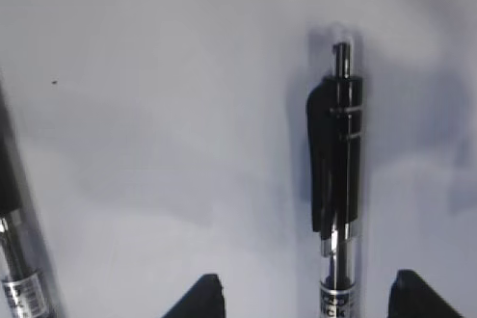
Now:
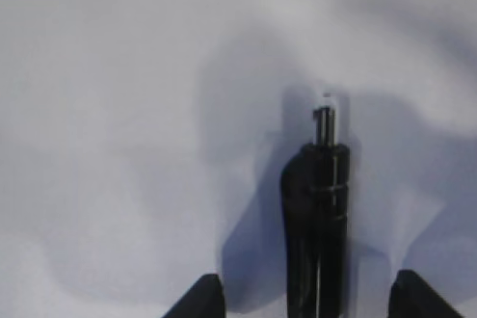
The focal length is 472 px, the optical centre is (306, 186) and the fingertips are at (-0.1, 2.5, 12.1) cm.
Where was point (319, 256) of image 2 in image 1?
[337, 169]
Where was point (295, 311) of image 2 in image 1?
[318, 220]
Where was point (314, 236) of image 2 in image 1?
[333, 150]
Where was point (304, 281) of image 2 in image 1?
[325, 193]
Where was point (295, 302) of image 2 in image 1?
[318, 212]
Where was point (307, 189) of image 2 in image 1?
[328, 112]
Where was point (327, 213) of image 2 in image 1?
[343, 132]
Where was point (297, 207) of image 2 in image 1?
[319, 128]
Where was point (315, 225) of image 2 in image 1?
[334, 143]
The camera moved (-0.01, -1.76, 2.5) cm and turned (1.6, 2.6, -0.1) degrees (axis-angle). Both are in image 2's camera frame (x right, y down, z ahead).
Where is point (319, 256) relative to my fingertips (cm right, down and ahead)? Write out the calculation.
In image 1: (337, 169)
Lens distortion: small
With the camera's turn undone = (337, 169) rotated by (-1.6, -2.6, 0.1) degrees = (316, 182)
Shift in y = 182 - 256 = -74 px
Pixels from centre = 182 - 186 = -4 px
Depth = (focal length * move down - pixels from centre * move ahead) / shift = (472 * (-1.76) - (-4) * 2.5) / (-74) = (-830.72 - (-10)) / (-74) = -820.72 / (-74) = 11.1 cm
Right of the camera = (x - centre x) * depth / focal length = (319 - 306) * 11.1 / 472 = 0.3 cm
Down from the camera = (y - centre y) * depth / focal length = (256 - 186) * 11.1 / 472 = 1.6 cm
From the fingertips = (right, down, depth) - fingertips = (0.3, 1.6, 11.1) - (-0.1, 2.5, 12.1) = (0.4, -0.9, -1.0) cm
If I closed now, would that point be between the fingertips? maybe
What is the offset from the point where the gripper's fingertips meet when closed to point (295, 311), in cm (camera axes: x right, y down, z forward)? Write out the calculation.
In image 1: (318, 220)
Lens distortion: small
With the camera's turn undone = (318, 220) rotated by (-1.6, -2.6, 0.1) degrees = (297, 233)
Shift in y = 233 - 311 = -78 px
Pixels from centre = 233 - 186 = 47 px
Depth = (focal length * move down - pixels from centre * move ahead) / shift = (472 * (-1.76) - 47 * 2.5) / (-78) = (-830.72 - 117.5) / (-78) = -948.22 / (-78) = 12.2 cm
Right of the camera = (x - centre x) * depth / focal length = (295 - 306) * 12.2 / 472 = -0.3 cm
Down from the camera = (y - centre y) * depth / focal length = (311 - 186) * 12.2 / 472 = 3.2 cm
From the fingertips = (right, down, depth) - fingertips = (-0.3, 3.2, 12.2) - (-0.1, 2.5, 12.1) = (-0.2, 0.7, 0.1) cm
If I closed now, would that point be between the fingertips? yes
